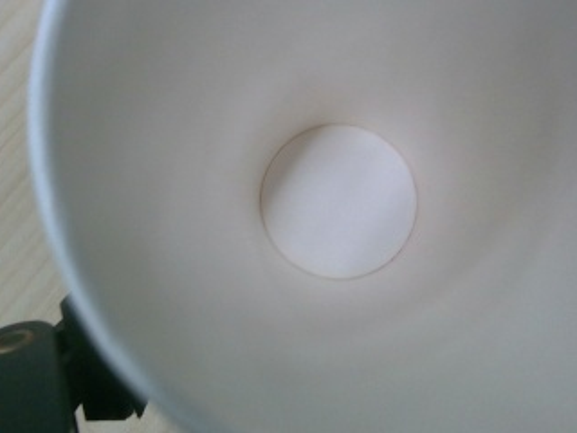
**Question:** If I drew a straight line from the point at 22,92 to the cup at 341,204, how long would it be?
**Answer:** About 0.137 meters

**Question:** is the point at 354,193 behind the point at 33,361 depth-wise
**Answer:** Yes

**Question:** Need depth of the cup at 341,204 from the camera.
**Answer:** About 0.146 meters

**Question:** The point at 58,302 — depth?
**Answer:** About 0.156 meters

